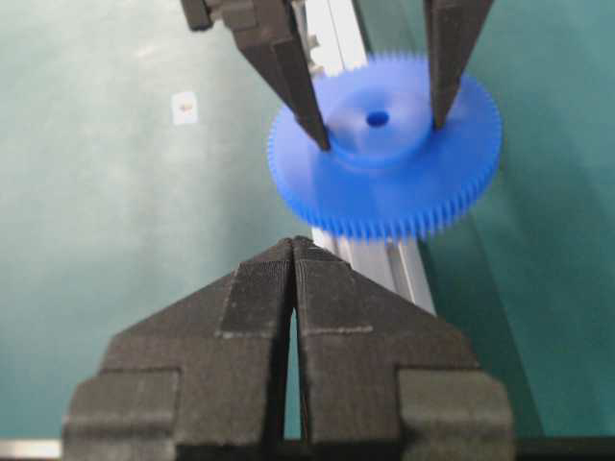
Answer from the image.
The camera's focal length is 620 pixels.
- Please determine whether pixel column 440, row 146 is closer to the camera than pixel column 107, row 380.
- No.
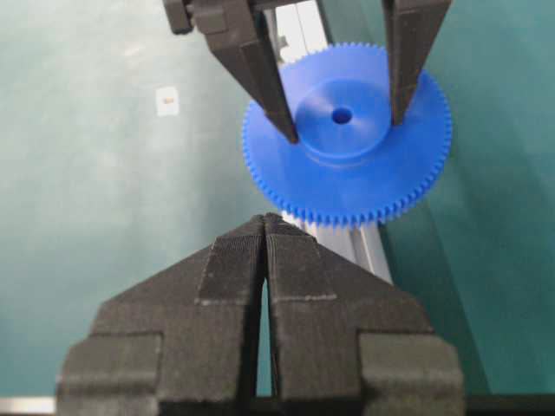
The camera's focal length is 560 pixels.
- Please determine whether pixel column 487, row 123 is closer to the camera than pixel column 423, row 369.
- No.
